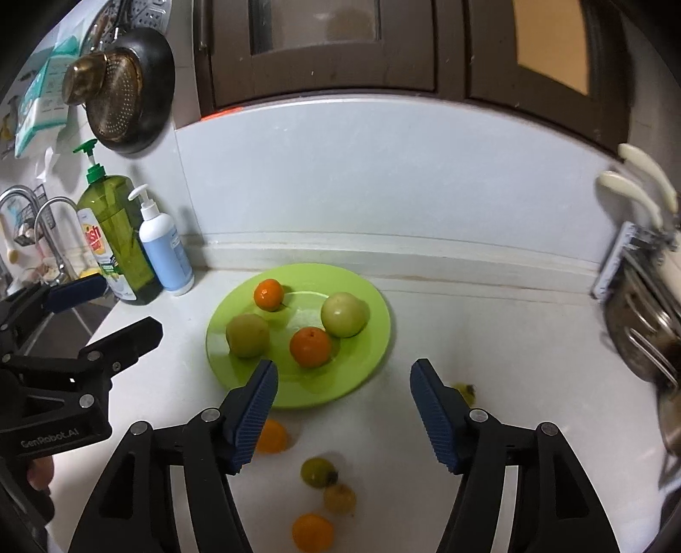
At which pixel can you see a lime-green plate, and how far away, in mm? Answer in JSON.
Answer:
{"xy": [306, 394], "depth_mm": 227}

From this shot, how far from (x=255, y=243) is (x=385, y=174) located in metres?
0.221

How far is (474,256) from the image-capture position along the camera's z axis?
341 mm

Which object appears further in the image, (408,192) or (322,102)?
(408,192)

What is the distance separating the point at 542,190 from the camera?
0.267m

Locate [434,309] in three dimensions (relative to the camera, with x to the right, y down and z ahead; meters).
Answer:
(0.123, 0.043, 0.326)

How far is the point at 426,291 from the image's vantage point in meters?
0.356

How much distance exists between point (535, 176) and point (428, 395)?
33.6cm

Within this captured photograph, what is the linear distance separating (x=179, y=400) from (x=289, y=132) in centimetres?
33.9

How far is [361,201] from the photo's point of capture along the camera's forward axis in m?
0.334

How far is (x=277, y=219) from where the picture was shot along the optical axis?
36.8 centimetres

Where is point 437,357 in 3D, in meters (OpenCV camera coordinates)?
(0.108, 0.089, 0.268)

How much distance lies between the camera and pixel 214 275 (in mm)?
410

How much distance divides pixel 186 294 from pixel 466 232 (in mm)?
434

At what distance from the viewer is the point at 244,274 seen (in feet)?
1.340

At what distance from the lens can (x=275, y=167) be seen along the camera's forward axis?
31.8cm

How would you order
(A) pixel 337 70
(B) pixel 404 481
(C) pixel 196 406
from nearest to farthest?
(B) pixel 404 481 → (C) pixel 196 406 → (A) pixel 337 70

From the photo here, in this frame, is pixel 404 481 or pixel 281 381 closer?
pixel 404 481

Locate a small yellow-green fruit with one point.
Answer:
(466,391)
